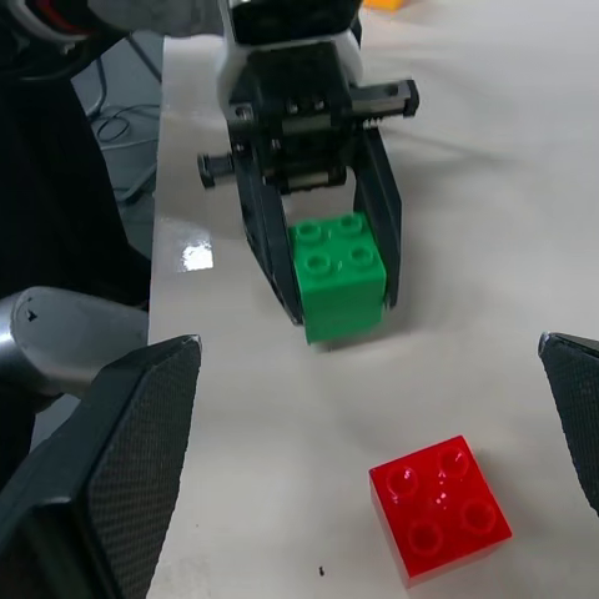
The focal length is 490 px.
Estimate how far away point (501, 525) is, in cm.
12.9
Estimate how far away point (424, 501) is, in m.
0.135
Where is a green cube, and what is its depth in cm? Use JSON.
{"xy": [338, 273], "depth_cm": 17.0}
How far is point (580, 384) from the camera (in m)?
0.087
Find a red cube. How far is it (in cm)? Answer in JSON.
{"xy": [439, 506], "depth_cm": 13.3}
